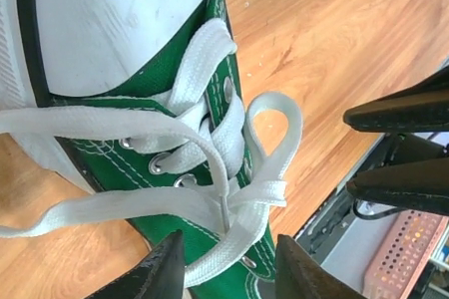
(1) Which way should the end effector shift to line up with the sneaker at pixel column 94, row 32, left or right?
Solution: left
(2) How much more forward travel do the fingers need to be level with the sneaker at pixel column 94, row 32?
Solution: 1.7 centimeters
